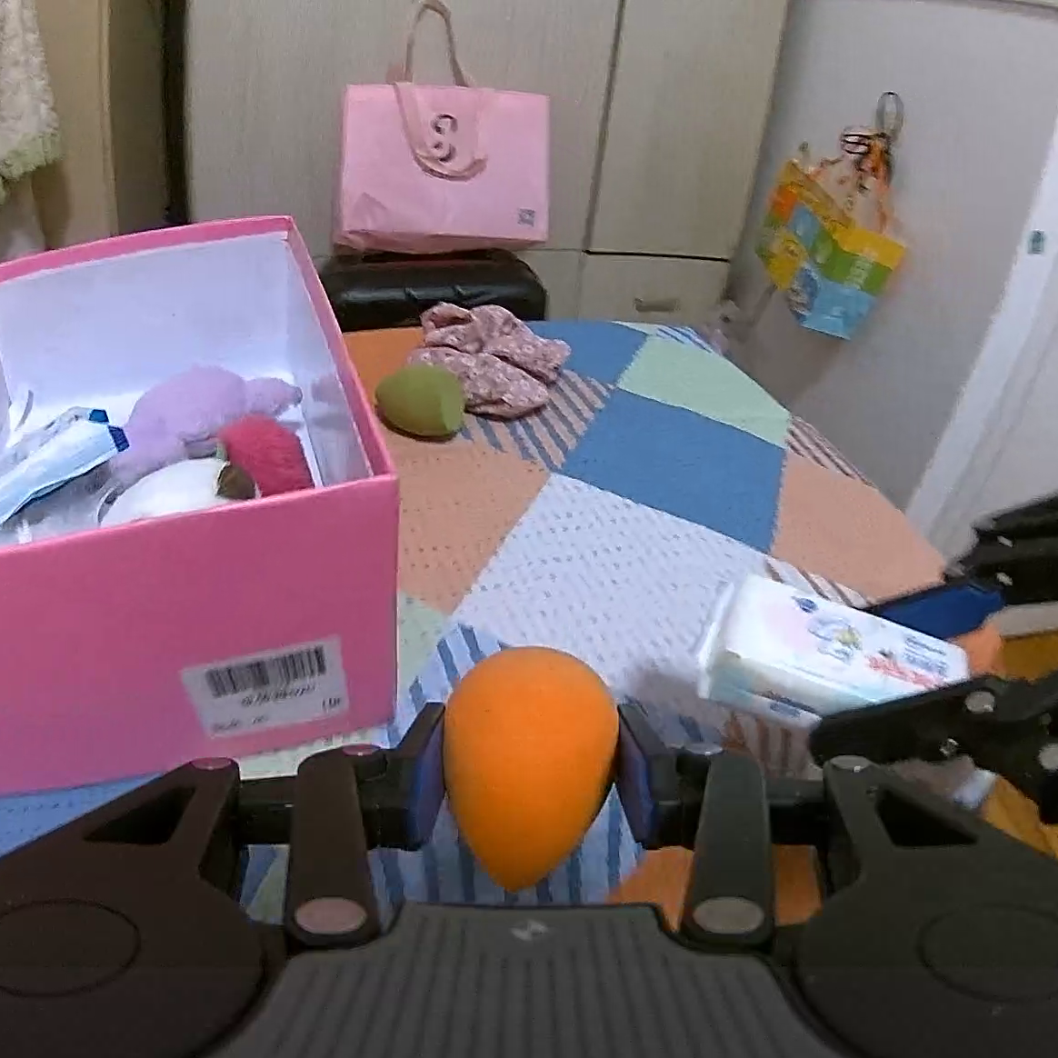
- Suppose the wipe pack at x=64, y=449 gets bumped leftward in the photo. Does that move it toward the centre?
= no
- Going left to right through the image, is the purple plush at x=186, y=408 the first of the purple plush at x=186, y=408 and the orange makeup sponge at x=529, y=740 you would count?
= yes
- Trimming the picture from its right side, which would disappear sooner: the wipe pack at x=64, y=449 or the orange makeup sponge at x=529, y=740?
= the orange makeup sponge
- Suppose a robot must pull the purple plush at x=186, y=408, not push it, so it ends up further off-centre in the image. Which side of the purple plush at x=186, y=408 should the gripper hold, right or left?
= left
